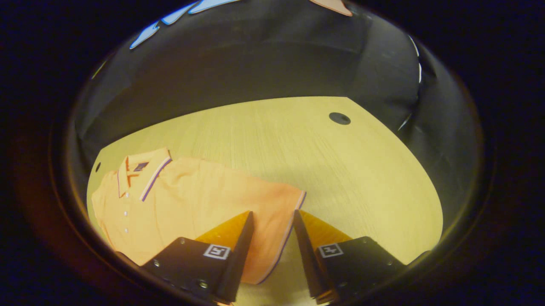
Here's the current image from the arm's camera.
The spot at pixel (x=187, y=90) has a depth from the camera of 25 centimetres.
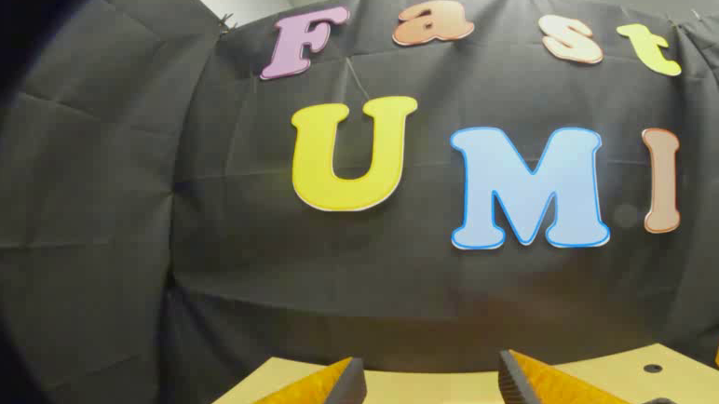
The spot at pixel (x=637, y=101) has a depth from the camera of 58 centimetres.
